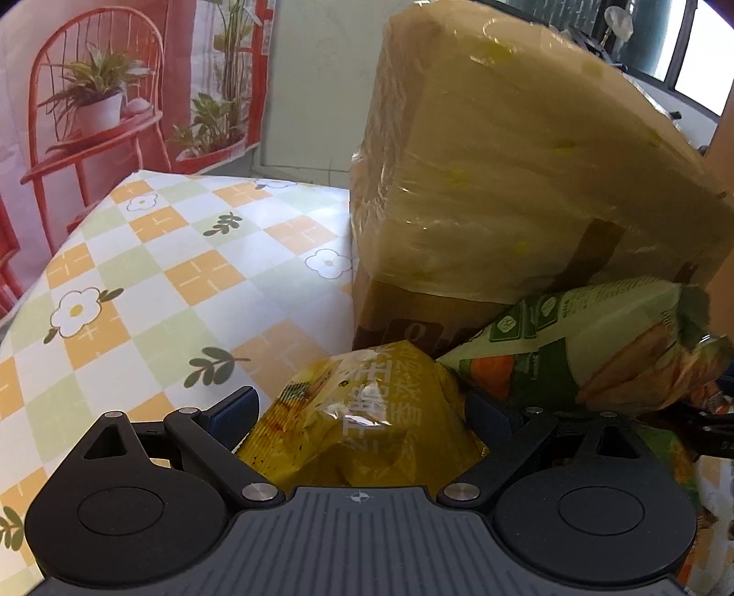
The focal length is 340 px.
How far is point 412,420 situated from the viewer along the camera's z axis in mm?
121

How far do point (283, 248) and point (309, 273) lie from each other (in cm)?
4.4

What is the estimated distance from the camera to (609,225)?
146 mm

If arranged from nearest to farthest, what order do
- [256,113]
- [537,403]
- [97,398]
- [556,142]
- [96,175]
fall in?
[556,142] < [537,403] < [97,398] < [96,175] < [256,113]

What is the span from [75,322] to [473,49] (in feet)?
1.041

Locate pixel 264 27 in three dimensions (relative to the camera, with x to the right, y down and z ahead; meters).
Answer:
(-0.345, -1.003, 0.878)

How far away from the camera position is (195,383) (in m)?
0.206

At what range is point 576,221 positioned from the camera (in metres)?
0.147

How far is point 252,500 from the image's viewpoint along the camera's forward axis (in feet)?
0.187

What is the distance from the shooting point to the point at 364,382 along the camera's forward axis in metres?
0.132

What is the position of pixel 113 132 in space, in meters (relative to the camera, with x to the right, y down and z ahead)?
(-0.630, -0.448, 0.615)

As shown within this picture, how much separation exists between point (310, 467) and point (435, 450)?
0.047m

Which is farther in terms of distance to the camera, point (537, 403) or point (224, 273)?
point (224, 273)

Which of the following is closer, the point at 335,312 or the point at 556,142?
the point at 556,142

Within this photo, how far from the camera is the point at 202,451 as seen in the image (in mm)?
72

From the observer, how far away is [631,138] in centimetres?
10.6

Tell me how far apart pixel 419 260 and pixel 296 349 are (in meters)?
0.116

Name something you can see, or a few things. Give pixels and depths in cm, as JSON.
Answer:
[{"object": "yellow snack bag", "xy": [363, 427], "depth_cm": 11.7}]
